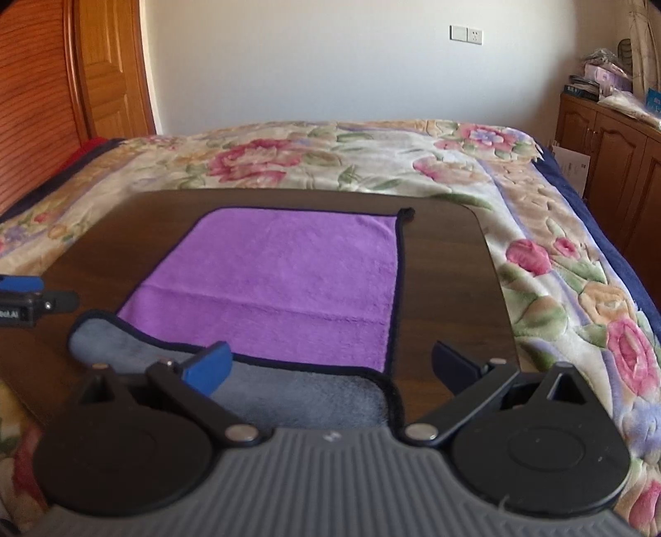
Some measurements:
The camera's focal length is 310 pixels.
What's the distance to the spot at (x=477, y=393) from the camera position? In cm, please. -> ~7.0 cm.
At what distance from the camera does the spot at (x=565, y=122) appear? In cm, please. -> ~110.9 cm.
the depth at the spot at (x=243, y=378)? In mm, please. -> ~205 mm.
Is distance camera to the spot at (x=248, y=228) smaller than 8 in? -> No.
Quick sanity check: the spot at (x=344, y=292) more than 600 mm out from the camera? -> No.
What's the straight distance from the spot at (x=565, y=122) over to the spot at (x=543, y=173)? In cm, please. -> ~103.6 cm.
